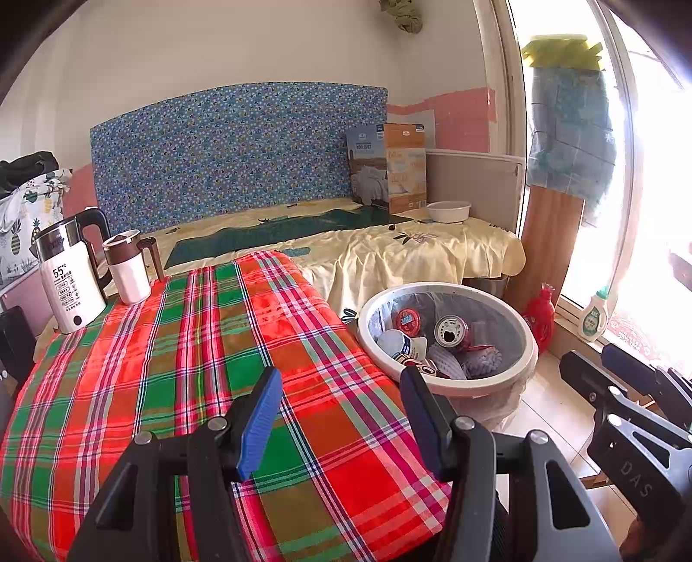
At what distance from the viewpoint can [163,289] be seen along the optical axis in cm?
46.0

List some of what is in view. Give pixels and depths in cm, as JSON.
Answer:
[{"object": "red can", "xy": [452, 333], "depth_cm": 36.5}, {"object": "brown-topped mug", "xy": [128, 268], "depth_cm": 38.0}, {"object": "plaid-covered table", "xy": [173, 346], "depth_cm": 30.2}, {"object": "white-rimmed trash bin", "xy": [433, 288], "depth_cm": 43.3}, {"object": "white bottle", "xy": [400, 344], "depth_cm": 35.6}, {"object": "bowl", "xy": [449, 211], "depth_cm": 114.0}]

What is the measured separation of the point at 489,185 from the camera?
1.054m

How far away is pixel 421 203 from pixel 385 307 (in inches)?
49.58

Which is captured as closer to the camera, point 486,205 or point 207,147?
point 486,205

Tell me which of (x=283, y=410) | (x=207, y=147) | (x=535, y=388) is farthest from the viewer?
(x=207, y=147)

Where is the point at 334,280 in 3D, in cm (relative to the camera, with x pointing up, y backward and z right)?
(6.3, -75.5, -2.3)

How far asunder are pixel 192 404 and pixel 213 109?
162.1cm

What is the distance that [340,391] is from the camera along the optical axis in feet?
0.801

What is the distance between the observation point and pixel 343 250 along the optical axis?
81.1cm

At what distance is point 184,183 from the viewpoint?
1.243 metres

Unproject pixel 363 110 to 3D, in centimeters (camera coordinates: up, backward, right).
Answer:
(127.7, -142.5, 13.4)

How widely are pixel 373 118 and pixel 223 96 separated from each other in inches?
38.57

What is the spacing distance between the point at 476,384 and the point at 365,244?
67.3 centimetres

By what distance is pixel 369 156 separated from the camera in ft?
4.334

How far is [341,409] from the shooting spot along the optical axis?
226 mm

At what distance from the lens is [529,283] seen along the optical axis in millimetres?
1012

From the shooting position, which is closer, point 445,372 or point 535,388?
point 445,372
